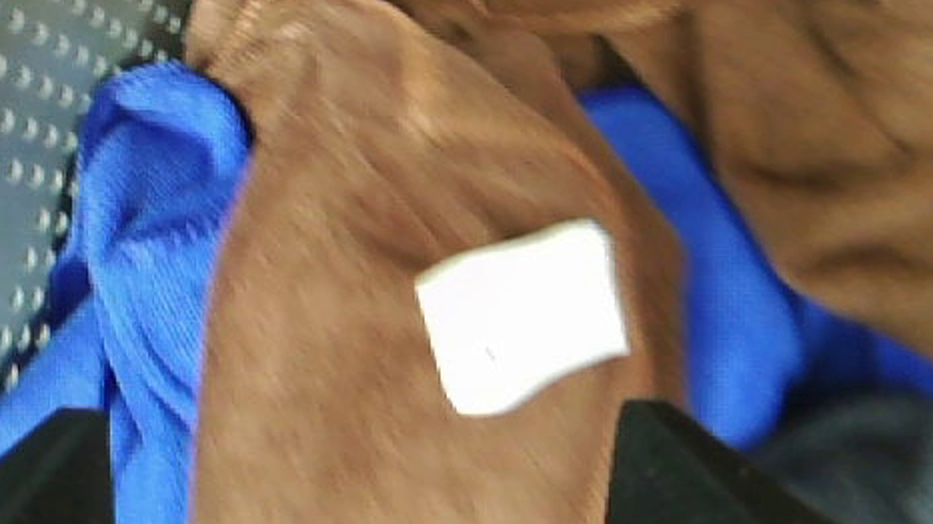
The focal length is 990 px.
> How wide is the small white tag where the fingers would close on it? Tell me briefly.
It measures about 3.5 cm.
> Need the closer of the small white tag and the blue cloth located at (167, 139) to the camera. Tell me briefly.
The small white tag is closer to the camera.
